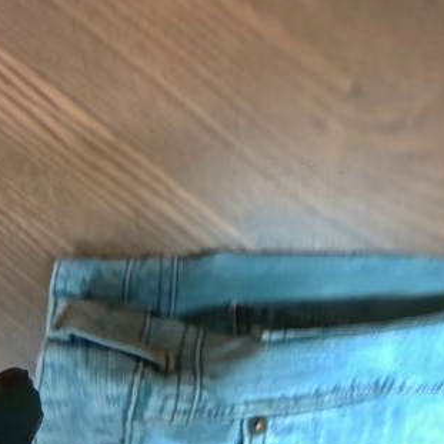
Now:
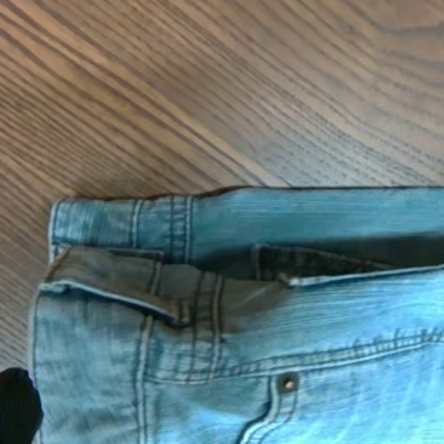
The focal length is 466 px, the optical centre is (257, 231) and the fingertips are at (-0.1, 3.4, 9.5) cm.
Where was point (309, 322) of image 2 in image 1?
[277, 371]
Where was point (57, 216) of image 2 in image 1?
[59, 272]
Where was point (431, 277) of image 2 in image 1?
[381, 334]
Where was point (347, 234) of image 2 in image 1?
[312, 294]
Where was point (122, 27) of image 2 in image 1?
[128, 111]
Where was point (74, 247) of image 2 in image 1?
[75, 300]
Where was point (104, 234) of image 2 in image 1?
[100, 289]
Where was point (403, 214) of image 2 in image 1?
[360, 277]
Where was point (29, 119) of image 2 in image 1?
[41, 184]
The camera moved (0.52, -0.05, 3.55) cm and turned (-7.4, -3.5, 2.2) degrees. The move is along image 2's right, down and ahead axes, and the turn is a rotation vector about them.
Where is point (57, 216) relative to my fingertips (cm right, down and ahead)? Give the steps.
Same point in image 1: (59, 272)
Lens distortion: small
With the camera's turn undone = (59, 272) rotated by (7.4, 3.5, -2.2) degrees = (93, 218)
Disparity in x = 93 - 57 = 36 px
Pixels from centre = 93 - 257 = -164 px
Depth = (focal length · move right - pixels from centre · move ahead) / disparity = (466 · 0.52 - (-164) · 3.55) / 36 = (242.32 - (-582.2)) / 36 = 824.52 / 36 = 22.9 cm
Right of the camera = (x - centre x) · depth / focal length = (57 - 257) · 22.9 / 466 = -9.8 cm
Down from the camera = (y - centre y) · depth / focal length = (216 - 231) · 22.9 / 466 = -0.7 cm
From the fingertips = (right, down, depth) - fingertips = (-9.8, -0.7, 22.9) - (-0.1, 3.4, 9.5) = (-9.7, -4.1, 13.4) cm
Would the fingertips close on that exact spot? no
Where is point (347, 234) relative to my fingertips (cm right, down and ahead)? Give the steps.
Same point in image 1: (312, 294)
Lens distortion: small
With the camera's turn undone = (312, 294) rotated by (7.4, 3.5, -2.2) degrees = (342, 231)
Disparity in x = 342 - 347 = -5 px, too small to triangulate
Estimated depth ≈ 25.1 cm
Right of the camera = (x - centre x) · depth / focal length = (347 - 257) · 25.1 / 466 = 4.8 cm
Down from the camera = (y - centre y) · depth / focal length = (234 - 231) · 25.1 / 466 = 0.2 cm
From the fingertips = (right, down, depth) - fingertips = (4.8, 0.2, 25.1) - (-0.1, 3.4, 9.5) = (4.9, -3.2, 15.6) cm
Would the fingertips close on that exact spot? no
